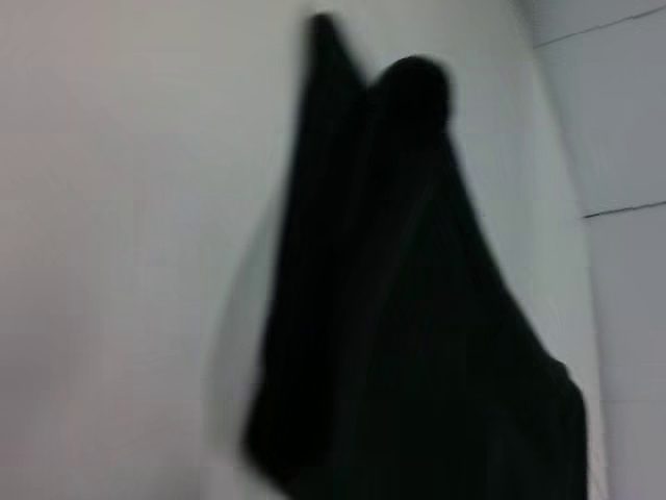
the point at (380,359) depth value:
0.308 meters
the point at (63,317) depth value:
0.154 meters
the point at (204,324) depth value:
0.199 meters
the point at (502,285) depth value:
0.548 meters
